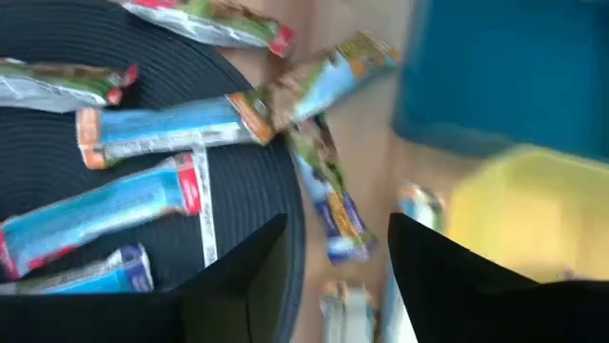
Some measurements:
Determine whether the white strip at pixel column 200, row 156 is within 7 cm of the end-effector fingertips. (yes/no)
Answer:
No.
